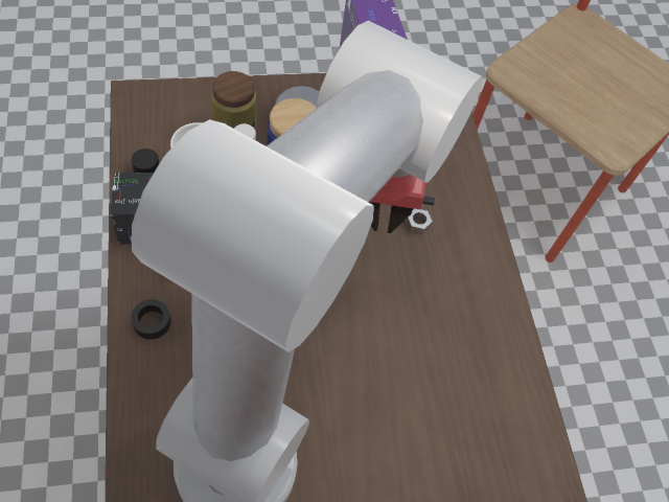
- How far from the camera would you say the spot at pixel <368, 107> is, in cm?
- Approximately 59.0 centimeters
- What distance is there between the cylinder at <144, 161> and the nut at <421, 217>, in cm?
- Approximately 40.9 centimeters
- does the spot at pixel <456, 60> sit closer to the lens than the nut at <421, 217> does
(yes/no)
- No
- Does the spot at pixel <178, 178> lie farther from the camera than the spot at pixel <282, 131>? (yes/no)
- No
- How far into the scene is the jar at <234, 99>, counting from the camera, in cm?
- Approximately 104.0 centimeters
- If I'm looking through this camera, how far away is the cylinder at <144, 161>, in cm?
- Approximately 106.9 centimeters
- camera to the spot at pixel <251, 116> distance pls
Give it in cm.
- Approximately 108.3 centimeters
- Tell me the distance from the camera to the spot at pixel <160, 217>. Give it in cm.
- Approximately 45.4 centimeters
